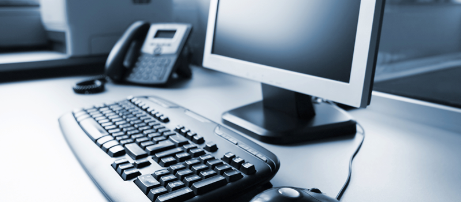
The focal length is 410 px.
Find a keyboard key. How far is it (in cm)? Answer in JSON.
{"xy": [208, 184], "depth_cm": 39.8}
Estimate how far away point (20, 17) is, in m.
1.019
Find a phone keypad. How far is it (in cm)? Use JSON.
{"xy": [150, 68], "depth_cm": 86.5}
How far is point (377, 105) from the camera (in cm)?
68.4
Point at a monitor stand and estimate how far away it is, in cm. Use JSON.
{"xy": [289, 118], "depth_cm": 59.3}
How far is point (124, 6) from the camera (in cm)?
100.1
